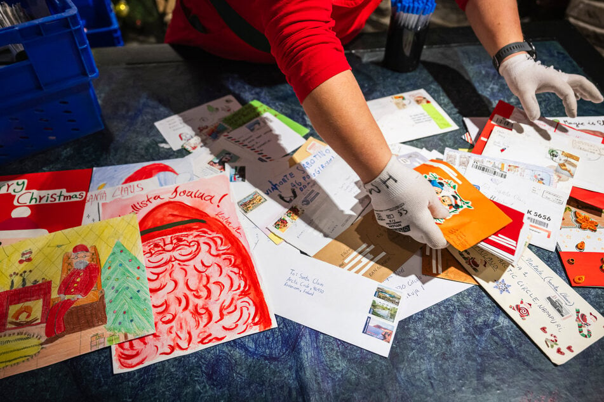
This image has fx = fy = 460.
- How much length does the black wristwatch at column 512, row 51 have in centimeters? Reply in plain English.
- Somewhere around 7.5 centimeters.
- Give me the width of the white work glove at column 407, row 203, please. (Unit: centimeters) Reply in plain English.
- Maybe 8.7 centimeters.
- Not the length, the width: how wide is the black pen holder at column 403, row 47 in centimeters? Reply in plain English.
- I'd put it at 8.7 centimeters.
